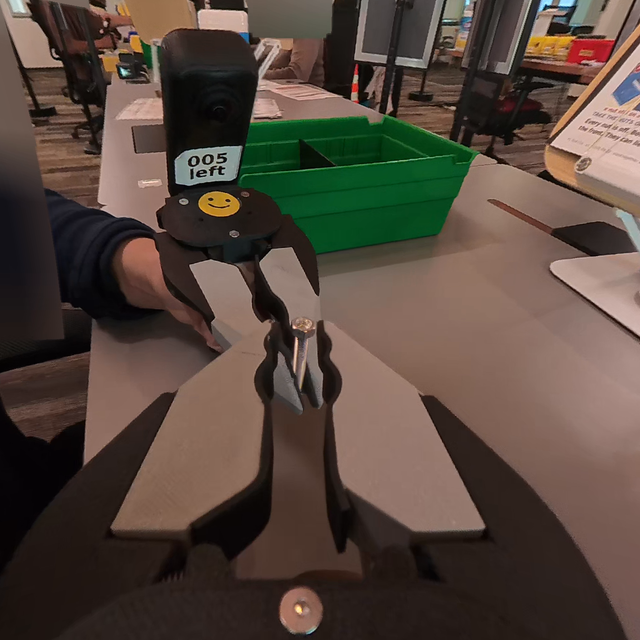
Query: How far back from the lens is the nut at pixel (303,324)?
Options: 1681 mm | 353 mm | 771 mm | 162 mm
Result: 162 mm
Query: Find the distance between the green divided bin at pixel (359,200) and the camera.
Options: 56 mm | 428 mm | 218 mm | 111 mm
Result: 428 mm
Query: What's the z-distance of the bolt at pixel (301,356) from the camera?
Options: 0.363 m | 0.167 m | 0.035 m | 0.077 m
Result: 0.167 m
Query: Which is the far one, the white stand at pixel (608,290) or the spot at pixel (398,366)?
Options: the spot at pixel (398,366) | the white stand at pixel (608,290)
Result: the white stand at pixel (608,290)
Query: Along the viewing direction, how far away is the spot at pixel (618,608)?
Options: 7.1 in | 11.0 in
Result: 7.1 in
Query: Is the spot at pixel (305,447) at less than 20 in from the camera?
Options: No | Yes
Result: Yes
